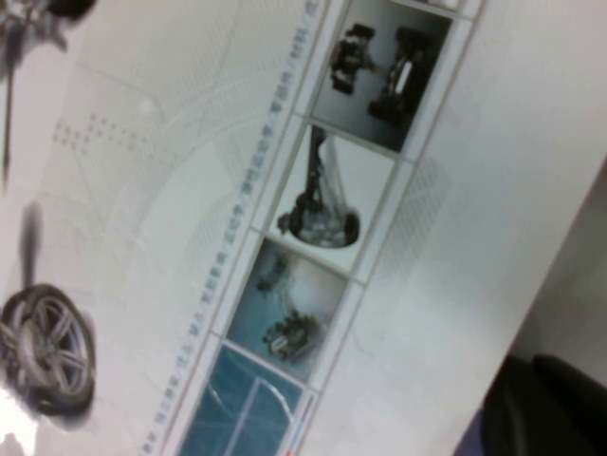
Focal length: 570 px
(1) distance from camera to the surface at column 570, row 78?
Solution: 144 mm
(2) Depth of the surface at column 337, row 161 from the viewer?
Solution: 169 mm
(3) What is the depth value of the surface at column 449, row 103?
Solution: 155 mm
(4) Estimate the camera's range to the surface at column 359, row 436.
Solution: 171 mm
